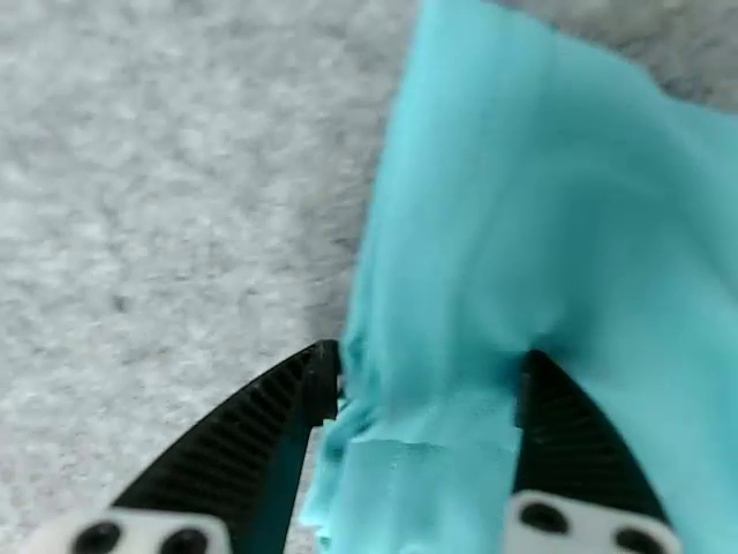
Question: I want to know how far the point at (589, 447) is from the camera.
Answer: 9.1 cm.

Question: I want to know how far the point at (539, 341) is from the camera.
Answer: 13.1 cm.

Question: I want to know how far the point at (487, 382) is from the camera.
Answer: 13.4 cm.

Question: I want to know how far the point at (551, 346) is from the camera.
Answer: 13.1 cm.

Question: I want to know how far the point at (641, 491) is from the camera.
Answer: 8.2 cm.

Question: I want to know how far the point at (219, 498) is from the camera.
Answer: 8.3 cm.

